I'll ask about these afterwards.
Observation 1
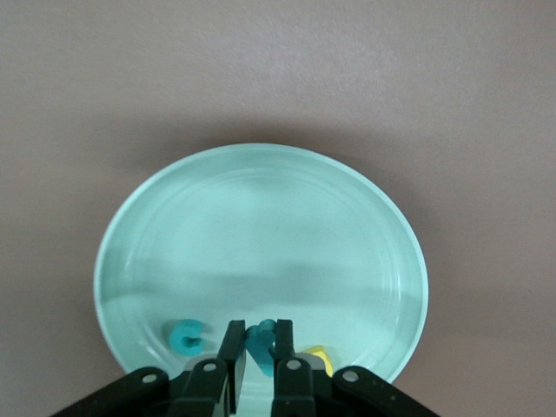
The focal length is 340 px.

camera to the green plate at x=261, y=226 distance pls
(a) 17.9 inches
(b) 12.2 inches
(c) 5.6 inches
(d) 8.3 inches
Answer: d
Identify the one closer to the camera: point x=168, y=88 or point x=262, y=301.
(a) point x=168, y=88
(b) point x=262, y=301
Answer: a
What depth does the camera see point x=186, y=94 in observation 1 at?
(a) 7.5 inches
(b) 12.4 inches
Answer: a
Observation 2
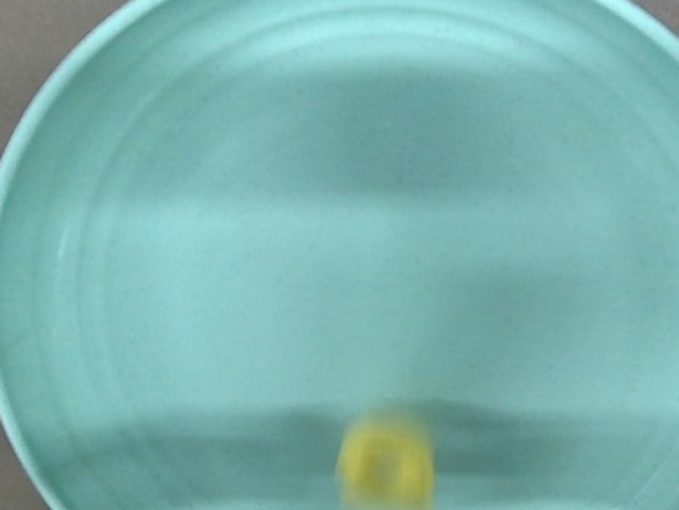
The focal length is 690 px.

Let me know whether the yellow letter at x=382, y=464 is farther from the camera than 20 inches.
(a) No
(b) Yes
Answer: a
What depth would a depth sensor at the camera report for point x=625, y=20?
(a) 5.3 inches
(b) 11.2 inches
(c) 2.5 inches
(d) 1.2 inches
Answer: a
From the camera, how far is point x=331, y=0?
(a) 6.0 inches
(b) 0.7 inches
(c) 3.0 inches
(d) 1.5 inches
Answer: a
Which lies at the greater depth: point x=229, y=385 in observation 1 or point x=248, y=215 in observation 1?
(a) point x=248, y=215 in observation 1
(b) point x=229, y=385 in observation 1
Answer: a
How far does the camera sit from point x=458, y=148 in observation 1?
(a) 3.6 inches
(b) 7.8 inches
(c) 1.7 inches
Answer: b
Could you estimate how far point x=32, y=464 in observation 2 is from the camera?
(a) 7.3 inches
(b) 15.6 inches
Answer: a
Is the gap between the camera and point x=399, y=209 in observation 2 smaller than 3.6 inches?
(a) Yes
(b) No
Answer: b
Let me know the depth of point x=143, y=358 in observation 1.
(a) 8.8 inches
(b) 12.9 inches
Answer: a
